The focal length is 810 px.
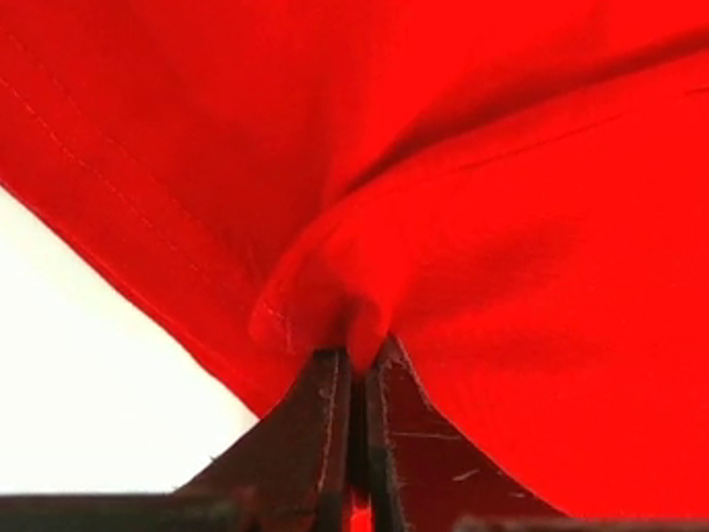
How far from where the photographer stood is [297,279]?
140 millimetres

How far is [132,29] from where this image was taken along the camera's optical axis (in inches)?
4.79

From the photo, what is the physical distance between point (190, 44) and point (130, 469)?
0.10 metres

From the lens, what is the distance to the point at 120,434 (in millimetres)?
174

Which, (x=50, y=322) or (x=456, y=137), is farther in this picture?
(x=50, y=322)

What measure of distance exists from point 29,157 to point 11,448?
3.22 inches

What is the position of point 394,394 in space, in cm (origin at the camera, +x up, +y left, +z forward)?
(-1.8, -0.6, 11.2)

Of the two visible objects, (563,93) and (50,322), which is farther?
(50,322)

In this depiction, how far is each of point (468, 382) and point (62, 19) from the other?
3.71 inches

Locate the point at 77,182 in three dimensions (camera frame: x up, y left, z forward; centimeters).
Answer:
(1.4, 4.6, 13.2)

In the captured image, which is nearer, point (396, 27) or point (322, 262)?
point (396, 27)

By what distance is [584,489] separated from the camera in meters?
0.17

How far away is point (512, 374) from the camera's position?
0.498 feet

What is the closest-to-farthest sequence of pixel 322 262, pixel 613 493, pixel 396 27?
pixel 396 27 < pixel 322 262 < pixel 613 493

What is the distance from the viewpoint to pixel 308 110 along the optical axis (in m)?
0.13

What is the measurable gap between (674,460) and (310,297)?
8.3cm

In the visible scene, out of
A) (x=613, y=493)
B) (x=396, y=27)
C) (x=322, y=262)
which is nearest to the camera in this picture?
(x=396, y=27)

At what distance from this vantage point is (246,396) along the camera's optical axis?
159 millimetres

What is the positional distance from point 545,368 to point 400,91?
6.1 centimetres

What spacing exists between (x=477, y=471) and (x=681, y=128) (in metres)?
0.07

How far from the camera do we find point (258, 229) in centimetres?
13.9

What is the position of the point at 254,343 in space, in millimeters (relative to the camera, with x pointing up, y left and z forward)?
(-14, 19, 150)

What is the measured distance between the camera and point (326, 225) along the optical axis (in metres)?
0.13
